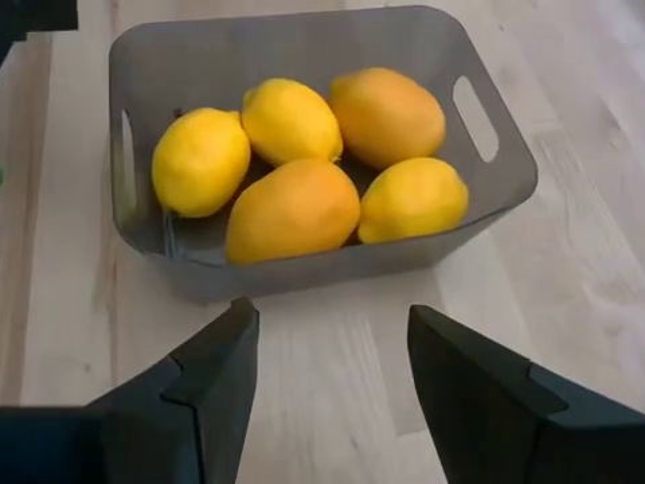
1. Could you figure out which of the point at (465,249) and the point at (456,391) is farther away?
point at (465,249)
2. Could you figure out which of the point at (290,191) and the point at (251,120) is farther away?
point at (251,120)
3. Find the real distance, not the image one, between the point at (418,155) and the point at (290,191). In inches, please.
3.4
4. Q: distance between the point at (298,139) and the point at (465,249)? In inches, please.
5.0
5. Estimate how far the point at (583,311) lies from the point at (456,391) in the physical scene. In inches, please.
9.2
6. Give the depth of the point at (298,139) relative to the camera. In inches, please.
9.7
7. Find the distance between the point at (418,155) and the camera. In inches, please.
10.2
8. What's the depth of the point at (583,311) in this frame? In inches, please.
10.8
